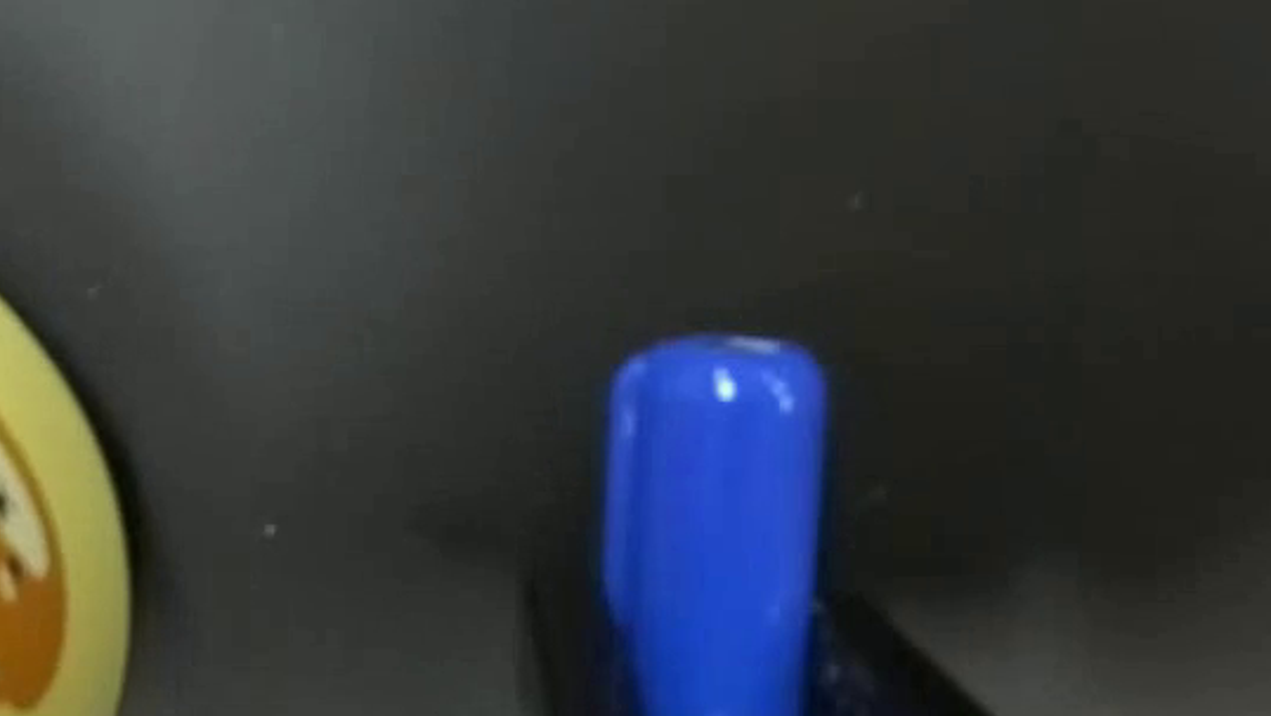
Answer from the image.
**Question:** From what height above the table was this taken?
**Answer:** about 17.2 cm

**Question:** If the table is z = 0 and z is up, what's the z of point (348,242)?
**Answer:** about 0.0 cm

